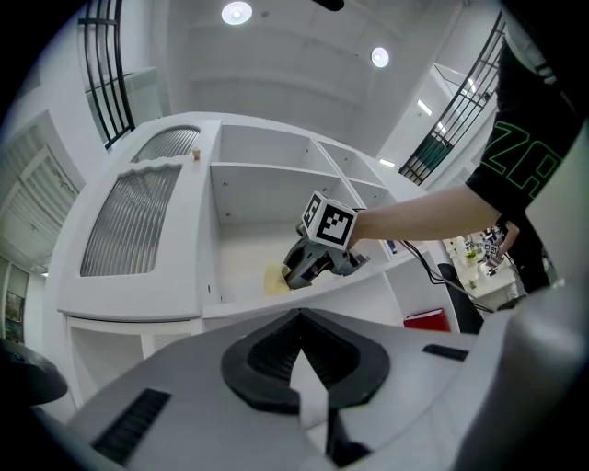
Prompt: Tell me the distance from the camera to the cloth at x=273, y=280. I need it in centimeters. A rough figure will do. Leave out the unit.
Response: 23

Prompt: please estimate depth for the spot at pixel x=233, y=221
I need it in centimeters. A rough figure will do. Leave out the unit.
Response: 47

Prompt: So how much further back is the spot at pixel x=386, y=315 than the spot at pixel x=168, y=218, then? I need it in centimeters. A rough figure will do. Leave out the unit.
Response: 32

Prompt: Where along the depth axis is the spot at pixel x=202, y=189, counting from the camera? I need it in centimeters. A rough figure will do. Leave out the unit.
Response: 22

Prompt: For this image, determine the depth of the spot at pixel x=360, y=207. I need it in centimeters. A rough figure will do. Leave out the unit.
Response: 38

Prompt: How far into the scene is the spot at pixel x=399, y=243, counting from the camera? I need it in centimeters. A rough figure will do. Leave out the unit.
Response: 38

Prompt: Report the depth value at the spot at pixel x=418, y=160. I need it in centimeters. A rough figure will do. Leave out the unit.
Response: 284

